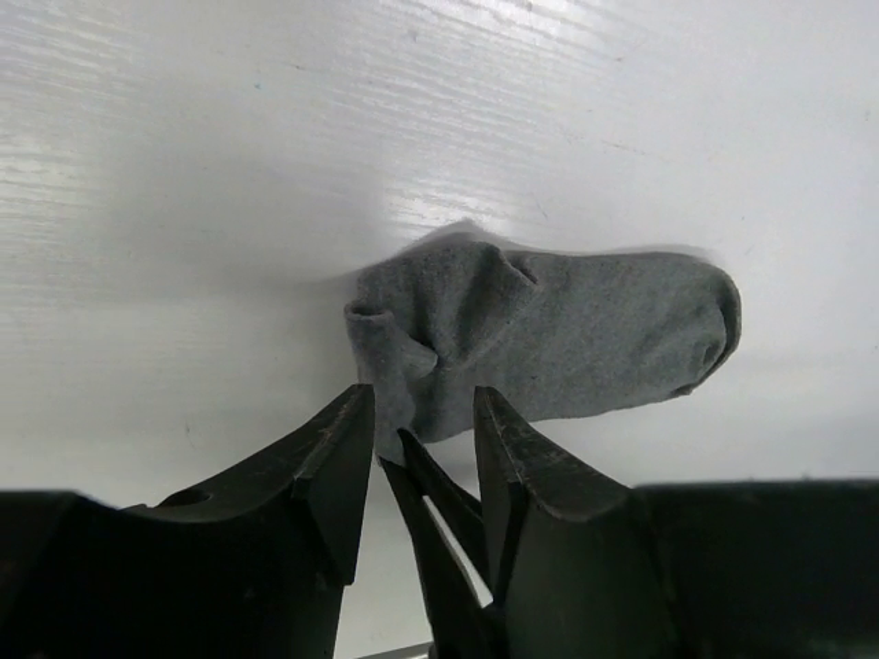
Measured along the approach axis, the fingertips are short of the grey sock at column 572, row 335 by 2.4 in.
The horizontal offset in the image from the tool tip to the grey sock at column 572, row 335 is 2.4 in to the right.
